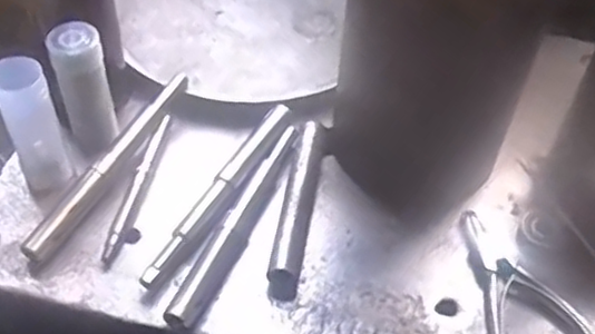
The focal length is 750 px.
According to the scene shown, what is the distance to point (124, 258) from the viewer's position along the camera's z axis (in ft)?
1.698

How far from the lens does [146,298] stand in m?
0.501

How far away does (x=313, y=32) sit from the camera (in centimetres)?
64.4

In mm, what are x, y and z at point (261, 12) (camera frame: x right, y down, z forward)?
(-32, -136, 661)

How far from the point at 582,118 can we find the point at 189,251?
28.5 cm

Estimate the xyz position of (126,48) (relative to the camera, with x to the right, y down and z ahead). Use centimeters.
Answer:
(-14.2, -9.9, 62.1)

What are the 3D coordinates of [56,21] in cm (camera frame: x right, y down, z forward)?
(-17.0, -10.3, 52.7)

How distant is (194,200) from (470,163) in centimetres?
21.2

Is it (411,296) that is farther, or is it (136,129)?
(136,129)

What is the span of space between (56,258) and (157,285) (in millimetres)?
73

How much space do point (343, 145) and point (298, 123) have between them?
1.61 inches

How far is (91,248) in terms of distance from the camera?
20.32 inches

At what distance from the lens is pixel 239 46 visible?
2.087 ft

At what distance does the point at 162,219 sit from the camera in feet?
1.764

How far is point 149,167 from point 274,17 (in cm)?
18.5

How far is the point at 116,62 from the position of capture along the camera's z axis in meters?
0.604

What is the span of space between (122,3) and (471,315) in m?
0.400

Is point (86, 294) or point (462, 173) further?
point (462, 173)

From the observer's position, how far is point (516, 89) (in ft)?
1.713

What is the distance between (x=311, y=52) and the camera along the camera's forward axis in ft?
2.060

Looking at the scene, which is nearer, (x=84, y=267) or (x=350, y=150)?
(x=84, y=267)
